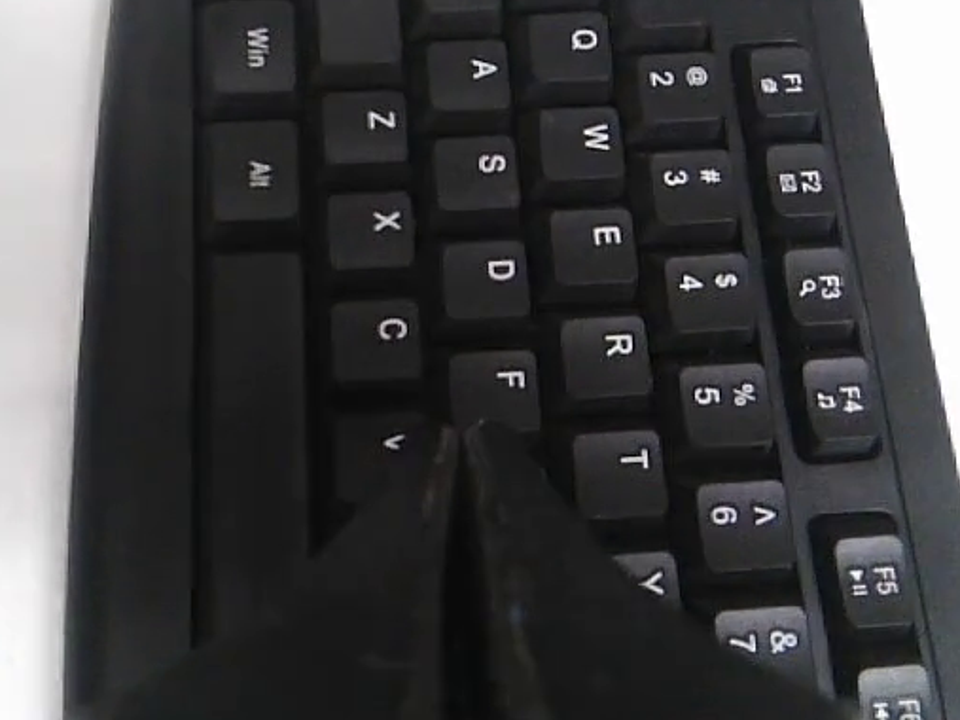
how far till the fingertips are even with the keyboard located at (x=487, y=167)
A rough figure will do. Say it as you would aloud.
Answer: Six centimetres
Is the pointing axis of your fingers within 1.5 centimetres of the keyboard located at (x=487, y=167)?
Answer: No
